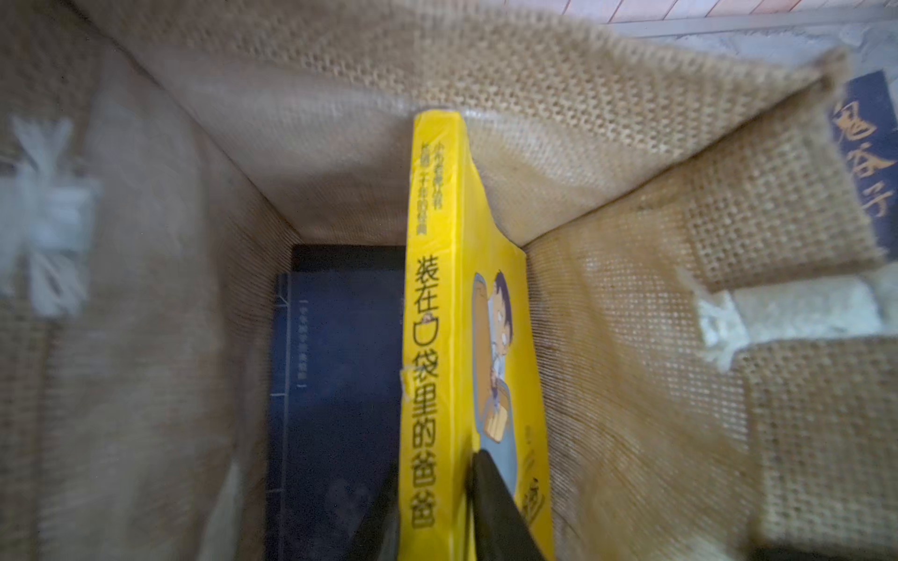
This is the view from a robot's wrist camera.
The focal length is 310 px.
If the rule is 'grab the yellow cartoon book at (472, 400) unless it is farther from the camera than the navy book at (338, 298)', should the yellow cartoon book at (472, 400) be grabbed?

Yes.

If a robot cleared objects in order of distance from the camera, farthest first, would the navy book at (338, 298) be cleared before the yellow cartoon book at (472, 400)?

Yes.

